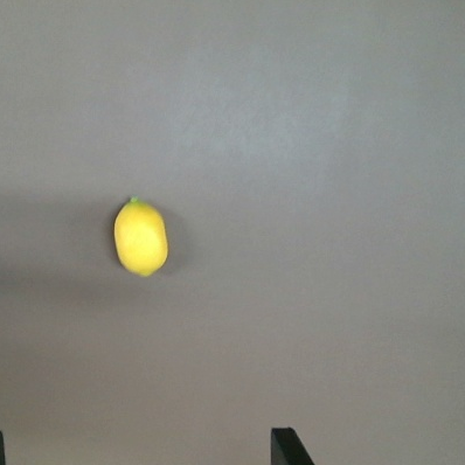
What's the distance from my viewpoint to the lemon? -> The depth is 20.1 in.
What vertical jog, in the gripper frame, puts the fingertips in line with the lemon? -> Looks like 2.1 in up.
